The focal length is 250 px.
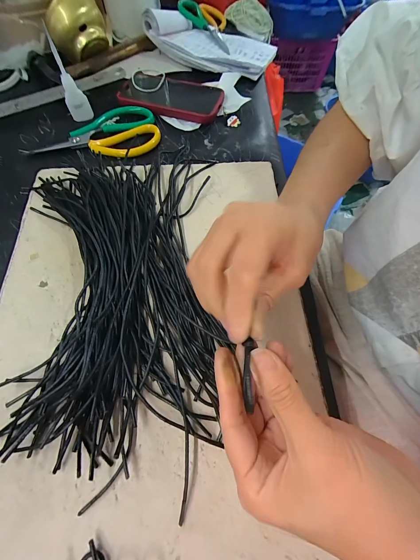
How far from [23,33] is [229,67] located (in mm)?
339

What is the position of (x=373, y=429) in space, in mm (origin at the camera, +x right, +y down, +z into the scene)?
(193, 176, 291)

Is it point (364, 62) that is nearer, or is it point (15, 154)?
point (364, 62)

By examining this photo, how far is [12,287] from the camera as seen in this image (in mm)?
245

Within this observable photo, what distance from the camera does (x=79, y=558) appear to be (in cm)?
16.4

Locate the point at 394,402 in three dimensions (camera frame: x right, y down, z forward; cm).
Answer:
(21.7, 14.4, 29.0)

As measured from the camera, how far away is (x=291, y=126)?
5.520 ft

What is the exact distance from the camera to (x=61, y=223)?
0.917ft

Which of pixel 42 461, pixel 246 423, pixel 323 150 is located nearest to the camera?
pixel 246 423

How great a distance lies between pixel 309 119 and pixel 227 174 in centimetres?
184.1

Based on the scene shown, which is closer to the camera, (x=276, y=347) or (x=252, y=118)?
(x=276, y=347)

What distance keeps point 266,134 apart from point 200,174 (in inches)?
6.00

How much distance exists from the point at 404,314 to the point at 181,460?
0.228 m

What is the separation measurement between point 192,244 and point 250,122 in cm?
26.1

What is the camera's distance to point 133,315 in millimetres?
229

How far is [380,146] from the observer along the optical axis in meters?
0.242

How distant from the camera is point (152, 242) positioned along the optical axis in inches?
10.29

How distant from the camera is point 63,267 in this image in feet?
0.842

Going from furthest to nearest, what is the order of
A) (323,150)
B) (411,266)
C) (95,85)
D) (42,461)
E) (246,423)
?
1. (95,85)
2. (323,150)
3. (411,266)
4. (42,461)
5. (246,423)

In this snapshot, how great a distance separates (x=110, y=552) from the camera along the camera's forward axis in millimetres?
167

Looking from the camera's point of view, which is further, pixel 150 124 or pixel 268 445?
pixel 150 124

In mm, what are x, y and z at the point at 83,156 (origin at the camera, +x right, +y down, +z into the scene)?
(-185, -182, 363)

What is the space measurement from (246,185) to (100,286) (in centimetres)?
20.7
